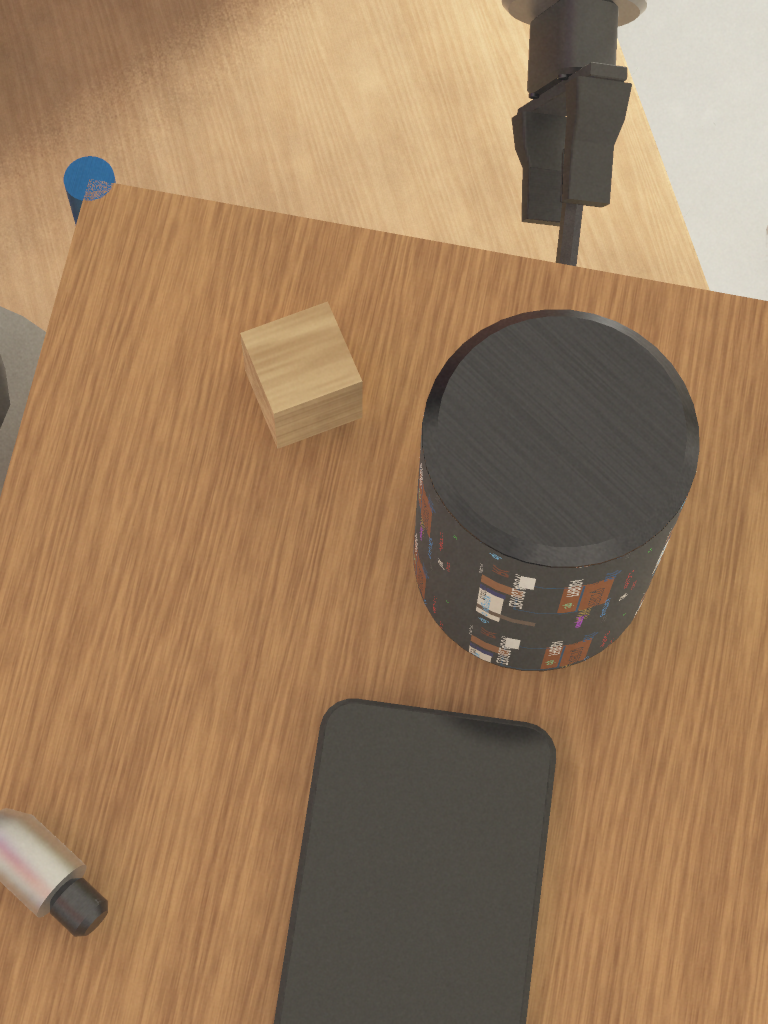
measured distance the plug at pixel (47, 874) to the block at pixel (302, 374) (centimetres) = 16.9
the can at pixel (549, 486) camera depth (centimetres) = 53.7
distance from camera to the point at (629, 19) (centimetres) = 91.4
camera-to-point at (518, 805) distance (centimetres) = 61.1
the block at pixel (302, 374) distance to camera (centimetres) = 63.5
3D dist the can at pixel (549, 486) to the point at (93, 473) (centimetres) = 18.0
